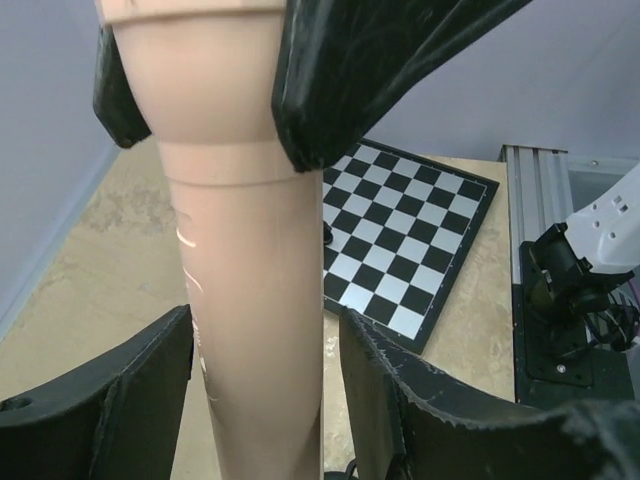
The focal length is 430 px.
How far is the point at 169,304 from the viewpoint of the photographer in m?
0.615

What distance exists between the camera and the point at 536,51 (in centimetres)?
61.2

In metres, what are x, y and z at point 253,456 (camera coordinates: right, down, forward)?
(-0.018, 0.059, 0.115)

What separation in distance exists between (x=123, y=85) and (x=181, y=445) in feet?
1.704

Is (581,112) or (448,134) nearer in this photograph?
(581,112)

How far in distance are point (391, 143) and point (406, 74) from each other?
73.8 centimetres

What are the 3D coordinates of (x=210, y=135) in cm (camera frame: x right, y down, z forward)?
(-1.9, -1.8, 7.3)

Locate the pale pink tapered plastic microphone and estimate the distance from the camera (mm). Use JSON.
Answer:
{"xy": [257, 300], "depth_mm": 92}

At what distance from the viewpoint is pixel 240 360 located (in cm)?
9.9

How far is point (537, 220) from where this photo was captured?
0.667 metres

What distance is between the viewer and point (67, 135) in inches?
28.20

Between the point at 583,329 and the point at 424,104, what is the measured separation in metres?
0.401

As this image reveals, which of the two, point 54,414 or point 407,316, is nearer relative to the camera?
point 54,414

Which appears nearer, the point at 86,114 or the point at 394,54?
the point at 394,54

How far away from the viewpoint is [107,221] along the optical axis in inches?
28.01

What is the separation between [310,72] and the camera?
61mm

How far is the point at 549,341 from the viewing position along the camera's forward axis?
1.796ft

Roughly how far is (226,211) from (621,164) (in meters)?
0.815
